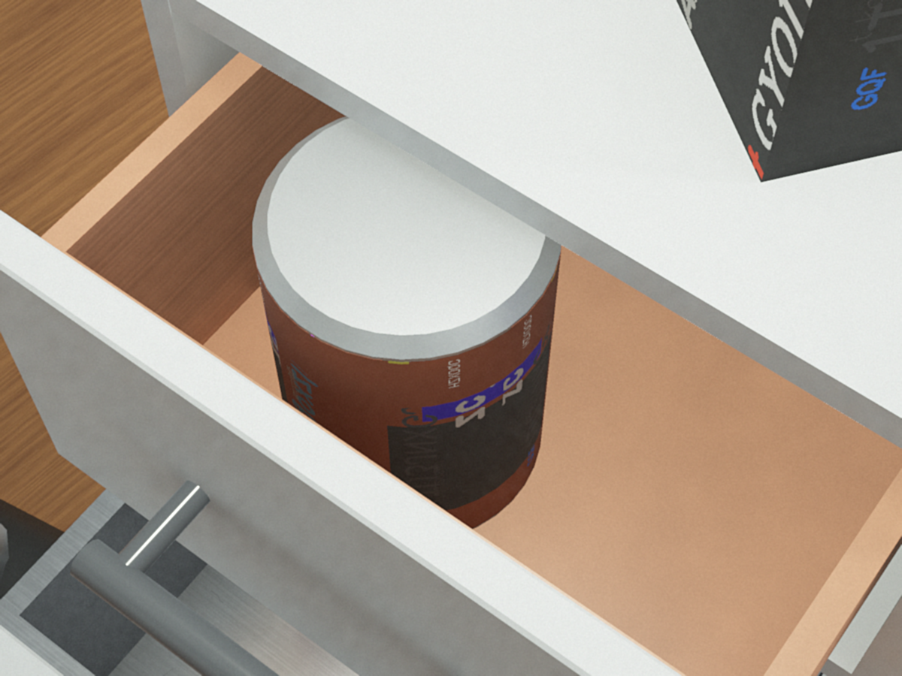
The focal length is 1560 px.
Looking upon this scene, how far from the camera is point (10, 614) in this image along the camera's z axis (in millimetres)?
472

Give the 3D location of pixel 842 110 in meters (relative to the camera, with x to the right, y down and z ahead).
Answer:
(0.085, -0.050, 0.340)

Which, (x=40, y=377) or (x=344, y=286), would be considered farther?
(x=40, y=377)

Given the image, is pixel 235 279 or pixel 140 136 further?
pixel 140 136

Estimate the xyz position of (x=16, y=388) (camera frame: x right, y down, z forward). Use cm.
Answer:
(-25.7, 3.0, 92.1)

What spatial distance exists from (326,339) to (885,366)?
0.12 m

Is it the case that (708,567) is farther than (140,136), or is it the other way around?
(140,136)

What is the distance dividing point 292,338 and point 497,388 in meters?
0.05

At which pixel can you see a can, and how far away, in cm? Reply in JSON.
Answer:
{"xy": [407, 316], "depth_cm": 35.4}

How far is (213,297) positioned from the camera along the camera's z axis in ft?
1.53

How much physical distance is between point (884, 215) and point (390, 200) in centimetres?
11.4

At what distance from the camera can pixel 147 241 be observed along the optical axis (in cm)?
41.8

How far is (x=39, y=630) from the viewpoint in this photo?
1.605 feet

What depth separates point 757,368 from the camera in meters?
0.47

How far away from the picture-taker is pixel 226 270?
1.525ft

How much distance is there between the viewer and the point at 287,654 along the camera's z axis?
559 mm

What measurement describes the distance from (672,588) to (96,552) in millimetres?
160

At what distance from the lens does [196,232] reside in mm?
438
